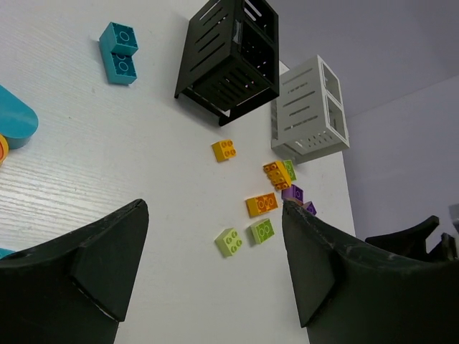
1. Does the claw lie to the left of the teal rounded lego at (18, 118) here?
Nope
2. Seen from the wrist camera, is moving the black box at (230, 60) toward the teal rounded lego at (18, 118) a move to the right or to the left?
left
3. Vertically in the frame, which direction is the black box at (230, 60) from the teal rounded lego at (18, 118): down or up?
up
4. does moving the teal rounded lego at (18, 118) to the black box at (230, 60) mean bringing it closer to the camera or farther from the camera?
farther
